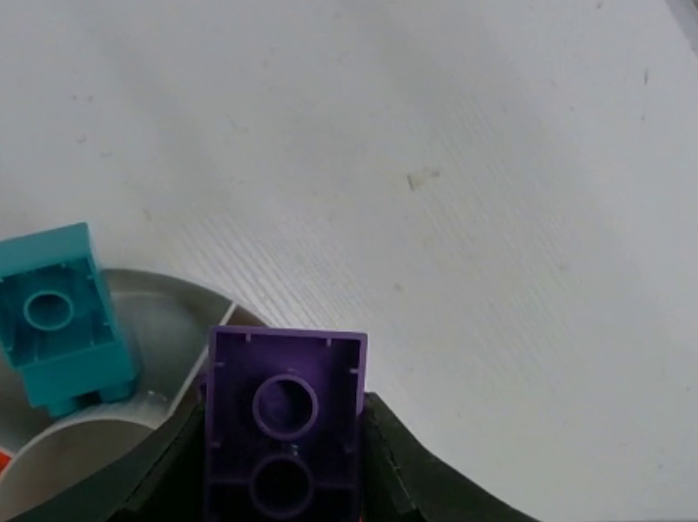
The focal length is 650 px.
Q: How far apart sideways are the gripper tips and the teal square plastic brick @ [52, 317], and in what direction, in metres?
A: Centering the tool tip on the teal square plastic brick @ [52, 317] calls for a sideways translation of 0.065 metres left.
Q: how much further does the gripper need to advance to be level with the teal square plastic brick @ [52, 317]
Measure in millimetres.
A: Moving straight along its axis, the tool tip reaches the level of the teal square plastic brick @ [52, 317] after 35 millimetres.
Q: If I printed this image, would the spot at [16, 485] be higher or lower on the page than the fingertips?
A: In the image, the spot at [16, 485] appears lower than the fingertips.
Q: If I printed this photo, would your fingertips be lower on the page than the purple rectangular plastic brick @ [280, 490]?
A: No.
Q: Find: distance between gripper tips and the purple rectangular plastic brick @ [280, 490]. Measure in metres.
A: The distance separating the purple rectangular plastic brick @ [280, 490] from the fingertips is 0.024 metres.
